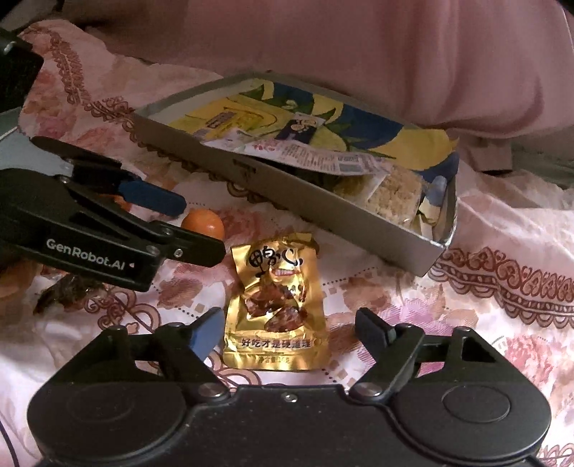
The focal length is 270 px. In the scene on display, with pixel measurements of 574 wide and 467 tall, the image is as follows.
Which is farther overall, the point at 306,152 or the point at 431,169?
the point at 431,169

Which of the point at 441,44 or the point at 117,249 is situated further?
the point at 441,44

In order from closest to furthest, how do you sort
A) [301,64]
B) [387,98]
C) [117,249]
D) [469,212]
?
[117,249] → [469,212] → [387,98] → [301,64]

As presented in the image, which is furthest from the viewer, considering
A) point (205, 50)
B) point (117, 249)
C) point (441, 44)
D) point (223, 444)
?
point (205, 50)

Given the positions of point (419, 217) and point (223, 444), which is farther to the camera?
point (419, 217)

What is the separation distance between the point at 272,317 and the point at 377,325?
3.04 inches

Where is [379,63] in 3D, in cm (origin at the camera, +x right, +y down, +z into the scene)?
(16.4, -34.0, 39.0)

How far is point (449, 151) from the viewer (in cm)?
30.0

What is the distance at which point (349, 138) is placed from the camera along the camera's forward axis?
337 mm

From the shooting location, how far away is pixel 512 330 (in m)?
0.18

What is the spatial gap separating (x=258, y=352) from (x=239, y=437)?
0.374ft

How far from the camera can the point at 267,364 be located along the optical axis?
14.8 centimetres

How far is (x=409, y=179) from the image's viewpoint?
0.798 ft

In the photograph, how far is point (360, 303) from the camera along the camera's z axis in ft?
0.59

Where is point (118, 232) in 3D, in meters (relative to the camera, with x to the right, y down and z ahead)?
(-0.067, -0.006, 0.089)

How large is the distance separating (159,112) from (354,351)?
348 millimetres

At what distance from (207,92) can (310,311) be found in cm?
35.6

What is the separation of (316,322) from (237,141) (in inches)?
7.23

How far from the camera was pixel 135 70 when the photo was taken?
416 millimetres

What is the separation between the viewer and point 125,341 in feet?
0.24

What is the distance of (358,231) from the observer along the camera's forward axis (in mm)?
202

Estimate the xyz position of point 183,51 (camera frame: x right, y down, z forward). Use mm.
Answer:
(-290, -534, 543)

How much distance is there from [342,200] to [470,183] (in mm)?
282
